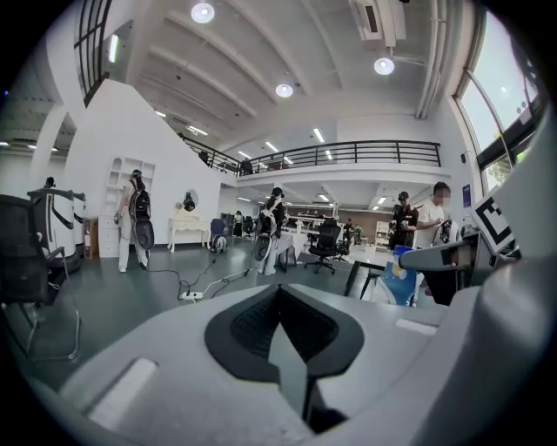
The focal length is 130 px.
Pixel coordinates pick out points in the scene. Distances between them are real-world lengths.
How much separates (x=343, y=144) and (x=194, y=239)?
529.4cm

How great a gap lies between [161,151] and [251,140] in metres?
4.930

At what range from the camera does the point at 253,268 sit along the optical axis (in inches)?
96.61

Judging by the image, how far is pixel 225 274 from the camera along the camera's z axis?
6.583 ft

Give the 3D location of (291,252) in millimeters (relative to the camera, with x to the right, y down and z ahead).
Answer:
(309, 655, 2593)

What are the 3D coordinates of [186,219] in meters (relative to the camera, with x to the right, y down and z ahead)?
(-2.266, -0.014, 2.952)

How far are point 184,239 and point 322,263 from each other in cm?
347.6

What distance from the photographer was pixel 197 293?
1.286m

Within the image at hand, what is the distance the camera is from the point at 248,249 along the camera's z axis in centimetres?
392.1

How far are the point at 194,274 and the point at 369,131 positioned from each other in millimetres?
5894

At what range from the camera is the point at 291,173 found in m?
4.402

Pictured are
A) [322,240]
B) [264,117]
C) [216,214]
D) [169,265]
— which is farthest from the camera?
[264,117]

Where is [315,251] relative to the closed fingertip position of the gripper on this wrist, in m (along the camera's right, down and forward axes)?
(0.816, 0.619, 2.580)

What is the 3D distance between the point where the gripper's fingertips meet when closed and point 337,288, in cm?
227.6

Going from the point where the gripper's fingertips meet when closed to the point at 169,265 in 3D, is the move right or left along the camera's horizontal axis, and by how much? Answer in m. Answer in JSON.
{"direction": "left", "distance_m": 1.868}

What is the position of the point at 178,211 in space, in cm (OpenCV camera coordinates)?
(-241.1, -20.7, 281.8)

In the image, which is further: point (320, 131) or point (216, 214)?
point (320, 131)

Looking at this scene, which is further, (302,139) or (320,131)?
(302,139)

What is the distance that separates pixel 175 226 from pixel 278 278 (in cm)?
247.6

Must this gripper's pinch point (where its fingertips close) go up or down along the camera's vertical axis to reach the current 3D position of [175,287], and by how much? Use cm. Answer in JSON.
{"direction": "down", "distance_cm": 80.9}

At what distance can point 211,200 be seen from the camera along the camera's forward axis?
3.621 m

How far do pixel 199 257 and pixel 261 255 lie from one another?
1439 millimetres

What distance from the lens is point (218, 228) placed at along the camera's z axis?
3.506 m

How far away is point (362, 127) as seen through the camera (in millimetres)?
3413

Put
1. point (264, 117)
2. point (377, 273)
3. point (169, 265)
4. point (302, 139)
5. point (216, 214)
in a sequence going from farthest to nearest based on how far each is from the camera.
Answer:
point (302, 139)
point (264, 117)
point (216, 214)
point (169, 265)
point (377, 273)

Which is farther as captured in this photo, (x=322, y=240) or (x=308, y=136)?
(x=308, y=136)

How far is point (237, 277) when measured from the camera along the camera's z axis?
78.17 inches
